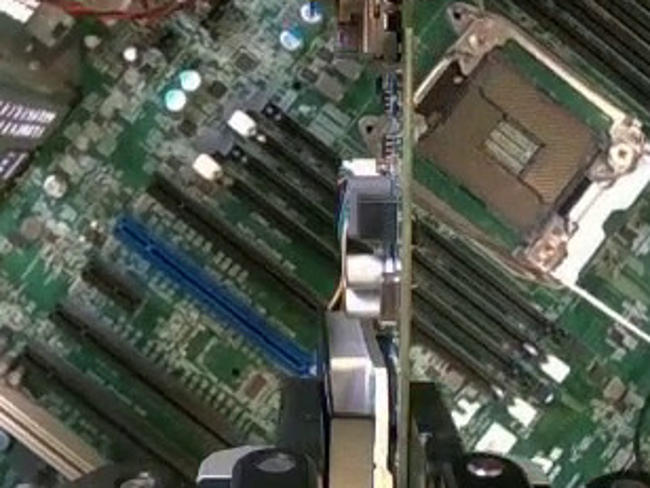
<question>In this picture, how far from the camera is the gpu at (368, 277)?</question>
<answer>15.3 cm</answer>
<question>So how far away from us is the motherboard at (150, 362) in this picture?</question>
<answer>32.6 cm</answer>
<question>how about the socket at (524, 140), is it farther than 60 cm from the camera
True or false?</question>
<answer>False</answer>
